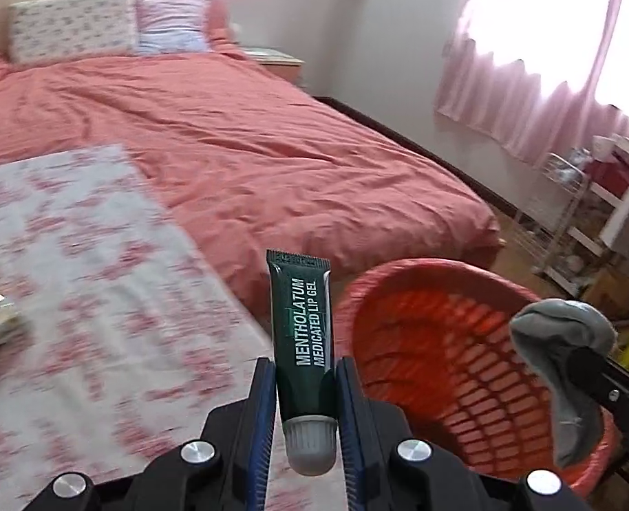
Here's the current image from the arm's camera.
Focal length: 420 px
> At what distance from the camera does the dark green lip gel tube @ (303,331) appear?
12.2 centimeters
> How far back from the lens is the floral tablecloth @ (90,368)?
23.2 centimeters
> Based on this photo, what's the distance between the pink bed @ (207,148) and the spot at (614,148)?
175.4 centimeters
